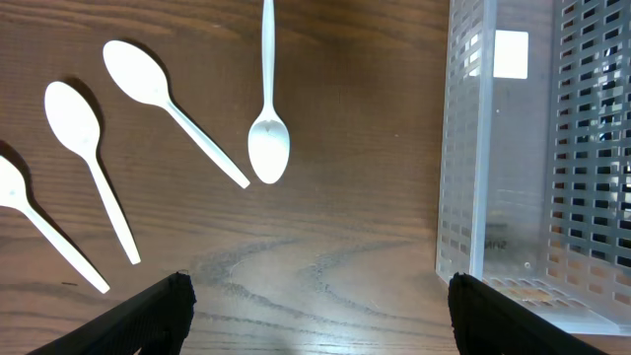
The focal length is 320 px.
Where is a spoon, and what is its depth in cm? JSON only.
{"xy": [136, 73], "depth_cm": 28.2}
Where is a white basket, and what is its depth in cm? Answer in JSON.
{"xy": [535, 215], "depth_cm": 30.7}
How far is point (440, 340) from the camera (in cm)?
30.5
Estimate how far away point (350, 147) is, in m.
0.298
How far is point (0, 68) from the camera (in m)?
0.281
